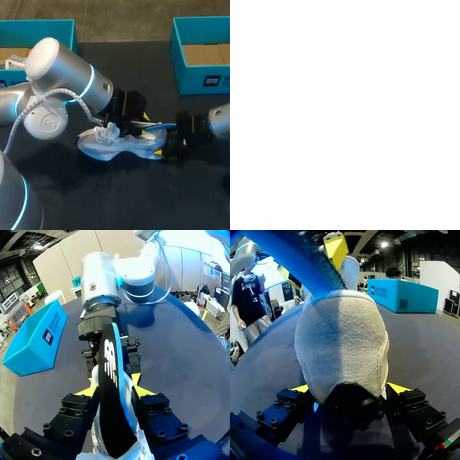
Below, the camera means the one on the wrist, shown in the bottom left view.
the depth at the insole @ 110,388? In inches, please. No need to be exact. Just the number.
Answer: 4
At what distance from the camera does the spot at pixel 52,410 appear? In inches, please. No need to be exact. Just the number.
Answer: 9
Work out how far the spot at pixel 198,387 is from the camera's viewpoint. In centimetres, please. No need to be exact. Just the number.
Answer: 18
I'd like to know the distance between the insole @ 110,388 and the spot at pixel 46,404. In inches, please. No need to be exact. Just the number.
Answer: 12
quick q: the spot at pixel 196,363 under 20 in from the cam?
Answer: Yep
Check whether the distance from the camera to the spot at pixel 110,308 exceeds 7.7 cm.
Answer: Yep
